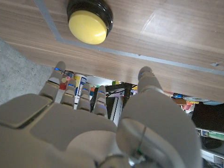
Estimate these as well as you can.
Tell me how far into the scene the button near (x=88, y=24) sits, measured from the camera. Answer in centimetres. 17.4 centimeters.
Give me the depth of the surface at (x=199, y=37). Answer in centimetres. 21.5 centimeters.
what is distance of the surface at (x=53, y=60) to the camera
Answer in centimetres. 43.0 centimeters.
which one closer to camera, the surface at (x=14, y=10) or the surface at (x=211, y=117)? The surface at (x=14, y=10).
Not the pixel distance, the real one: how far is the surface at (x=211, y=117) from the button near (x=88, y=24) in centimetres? 99.9 centimeters.
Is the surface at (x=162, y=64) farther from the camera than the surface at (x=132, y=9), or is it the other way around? The surface at (x=162, y=64).
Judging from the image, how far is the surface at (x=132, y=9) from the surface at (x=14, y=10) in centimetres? 24.7 centimeters.
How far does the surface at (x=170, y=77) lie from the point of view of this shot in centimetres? 40.5 centimeters.
